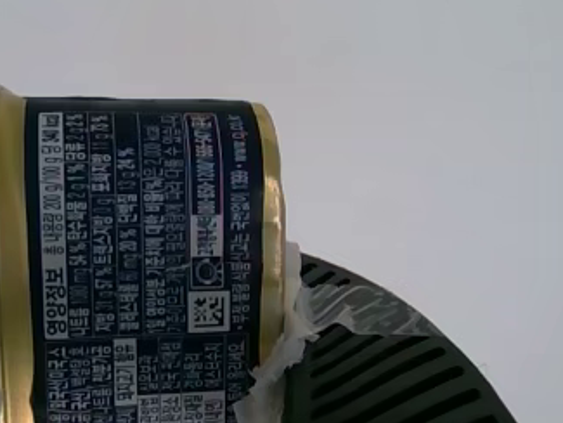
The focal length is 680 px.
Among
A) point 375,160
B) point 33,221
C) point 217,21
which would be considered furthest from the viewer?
point 375,160

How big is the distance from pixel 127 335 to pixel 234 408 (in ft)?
0.068

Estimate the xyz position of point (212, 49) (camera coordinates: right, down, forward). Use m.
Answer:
(-0.063, -0.146, 0.613)

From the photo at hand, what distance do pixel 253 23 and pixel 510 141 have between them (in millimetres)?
252

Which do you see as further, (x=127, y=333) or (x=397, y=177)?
(x=397, y=177)

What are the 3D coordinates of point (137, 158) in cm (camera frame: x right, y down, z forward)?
(-2.1, -0.8, 9.9)

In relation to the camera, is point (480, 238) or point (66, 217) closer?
point (66, 217)

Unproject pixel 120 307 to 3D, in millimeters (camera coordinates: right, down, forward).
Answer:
(-24, 14, 99)

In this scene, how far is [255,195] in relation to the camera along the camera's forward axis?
104mm

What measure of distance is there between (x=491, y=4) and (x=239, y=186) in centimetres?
50.2

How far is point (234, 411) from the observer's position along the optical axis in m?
0.105

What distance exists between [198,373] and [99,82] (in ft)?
1.926

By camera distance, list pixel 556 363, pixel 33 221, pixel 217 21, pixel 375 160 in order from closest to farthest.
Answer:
1. pixel 33 221
2. pixel 217 21
3. pixel 375 160
4. pixel 556 363

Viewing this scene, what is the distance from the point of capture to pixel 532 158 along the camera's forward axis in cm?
64.9

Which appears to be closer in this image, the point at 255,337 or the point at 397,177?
the point at 255,337

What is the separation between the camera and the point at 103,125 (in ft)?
0.323

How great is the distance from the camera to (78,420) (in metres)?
0.099

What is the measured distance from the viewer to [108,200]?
9.8 cm

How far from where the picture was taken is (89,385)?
0.099m

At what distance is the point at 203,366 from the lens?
0.103 meters

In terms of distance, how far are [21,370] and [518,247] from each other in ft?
2.264

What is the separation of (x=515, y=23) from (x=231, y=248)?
1.693ft

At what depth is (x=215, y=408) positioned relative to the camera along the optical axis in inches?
4.12
